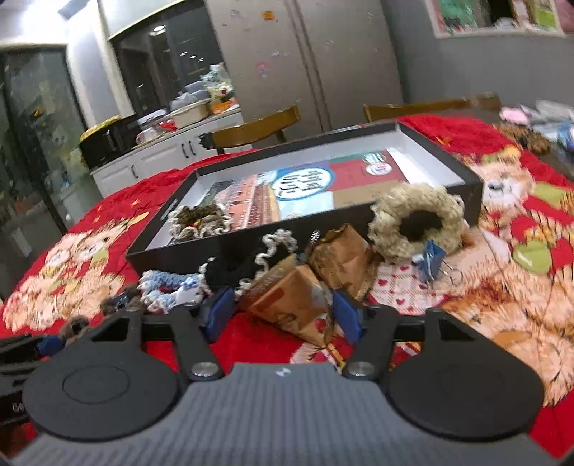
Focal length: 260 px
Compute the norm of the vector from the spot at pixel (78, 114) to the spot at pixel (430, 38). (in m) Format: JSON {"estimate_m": 2.745}
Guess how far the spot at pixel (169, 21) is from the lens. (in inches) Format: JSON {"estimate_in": 63.9}
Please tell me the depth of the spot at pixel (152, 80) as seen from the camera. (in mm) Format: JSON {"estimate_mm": 1897}
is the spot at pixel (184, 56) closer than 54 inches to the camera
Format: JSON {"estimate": false}
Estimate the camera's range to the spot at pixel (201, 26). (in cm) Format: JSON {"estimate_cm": 167.6}
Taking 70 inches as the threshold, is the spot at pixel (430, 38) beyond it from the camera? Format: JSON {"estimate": false}
